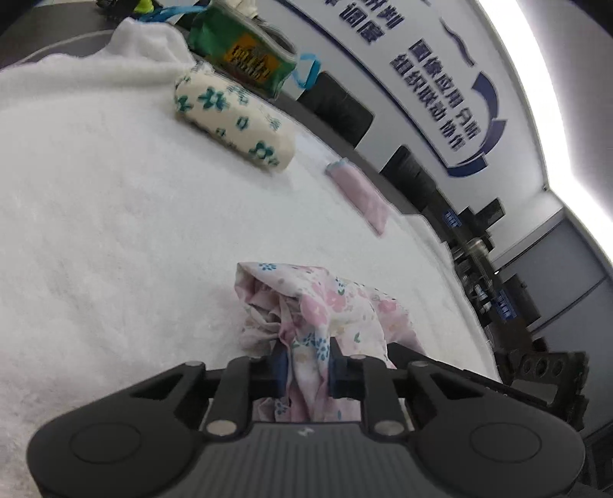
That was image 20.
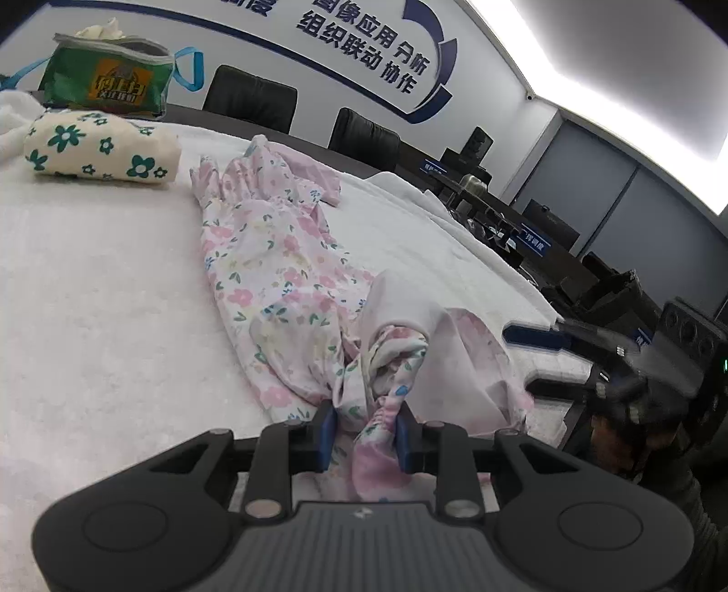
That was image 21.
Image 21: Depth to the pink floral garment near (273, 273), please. I'd estimate 20.8 cm.
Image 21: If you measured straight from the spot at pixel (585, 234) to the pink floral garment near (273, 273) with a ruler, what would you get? Close to 430.6 cm.
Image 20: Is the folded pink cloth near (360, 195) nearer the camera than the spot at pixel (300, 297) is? No.
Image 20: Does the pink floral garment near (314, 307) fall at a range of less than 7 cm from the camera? No.
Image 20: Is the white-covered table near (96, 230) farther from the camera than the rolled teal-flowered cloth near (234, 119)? No.
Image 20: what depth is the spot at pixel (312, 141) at Roughly 58.3 cm from the viewpoint.
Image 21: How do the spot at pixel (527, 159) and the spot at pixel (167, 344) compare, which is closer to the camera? Pretty sure it's the spot at pixel (167, 344).
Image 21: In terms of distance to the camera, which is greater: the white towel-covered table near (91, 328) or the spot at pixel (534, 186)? The spot at pixel (534, 186).
